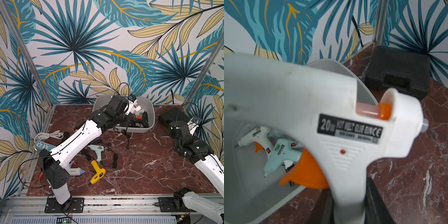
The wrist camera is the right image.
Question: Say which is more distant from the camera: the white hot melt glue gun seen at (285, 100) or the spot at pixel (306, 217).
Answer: spot at pixel (306, 217)

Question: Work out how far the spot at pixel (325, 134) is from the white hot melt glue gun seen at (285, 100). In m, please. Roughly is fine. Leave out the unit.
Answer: 0.02

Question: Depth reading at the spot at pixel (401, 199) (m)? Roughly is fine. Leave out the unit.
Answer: 0.33

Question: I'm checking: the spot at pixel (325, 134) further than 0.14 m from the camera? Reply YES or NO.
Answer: NO

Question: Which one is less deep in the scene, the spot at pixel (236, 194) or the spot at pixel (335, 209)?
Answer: spot at pixel (335, 209)

